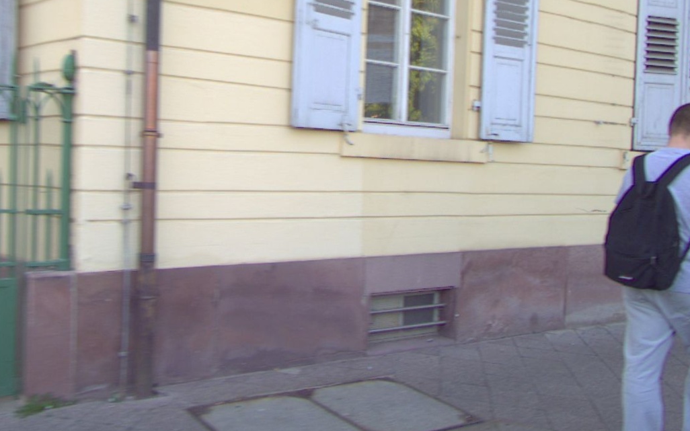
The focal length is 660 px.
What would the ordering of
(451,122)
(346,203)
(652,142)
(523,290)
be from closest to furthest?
(652,142), (346,203), (451,122), (523,290)

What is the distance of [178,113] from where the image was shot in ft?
13.1

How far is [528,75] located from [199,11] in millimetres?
3166

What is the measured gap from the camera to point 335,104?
472 centimetres

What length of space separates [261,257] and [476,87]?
2423 millimetres

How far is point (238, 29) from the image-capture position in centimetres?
420

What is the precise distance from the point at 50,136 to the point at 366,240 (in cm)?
242

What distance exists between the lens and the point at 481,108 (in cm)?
565

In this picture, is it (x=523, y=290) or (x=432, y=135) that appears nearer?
(x=432, y=135)

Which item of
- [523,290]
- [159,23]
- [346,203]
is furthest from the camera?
[523,290]

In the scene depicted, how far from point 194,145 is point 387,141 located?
160 cm

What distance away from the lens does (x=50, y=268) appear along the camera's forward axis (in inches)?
140

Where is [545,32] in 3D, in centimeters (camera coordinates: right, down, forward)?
(177, -159, 623)

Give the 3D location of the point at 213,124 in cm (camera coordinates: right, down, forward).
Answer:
(-84, -56, 415)

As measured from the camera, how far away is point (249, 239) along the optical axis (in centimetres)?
438

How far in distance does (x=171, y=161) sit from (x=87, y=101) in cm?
64

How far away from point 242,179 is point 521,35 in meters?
2.91

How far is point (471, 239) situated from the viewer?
579 cm

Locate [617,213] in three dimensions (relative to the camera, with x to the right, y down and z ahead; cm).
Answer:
(125, -1, 335)

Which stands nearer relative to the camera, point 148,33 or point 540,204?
point 148,33

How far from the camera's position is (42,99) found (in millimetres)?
3760

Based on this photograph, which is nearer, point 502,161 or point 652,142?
point 652,142

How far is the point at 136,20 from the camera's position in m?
3.77
